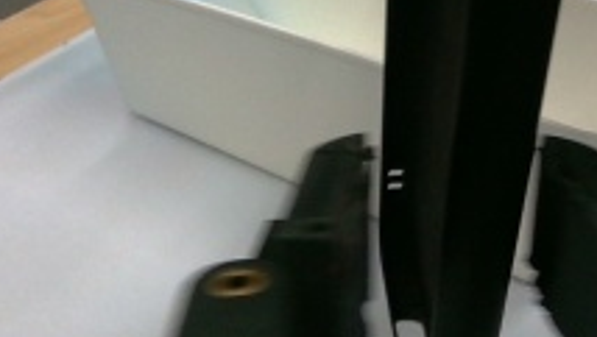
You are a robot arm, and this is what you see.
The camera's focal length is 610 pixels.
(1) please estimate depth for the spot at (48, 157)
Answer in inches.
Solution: Roughly 13.4 inches from the viewpoint.
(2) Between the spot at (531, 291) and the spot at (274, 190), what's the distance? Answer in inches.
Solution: I get 5.2 inches.
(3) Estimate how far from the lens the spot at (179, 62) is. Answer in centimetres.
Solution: About 29.4 centimetres.
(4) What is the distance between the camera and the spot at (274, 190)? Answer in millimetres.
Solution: About 308 millimetres from the camera.
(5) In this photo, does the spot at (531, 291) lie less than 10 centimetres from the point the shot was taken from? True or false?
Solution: false
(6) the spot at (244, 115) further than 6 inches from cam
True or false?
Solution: true
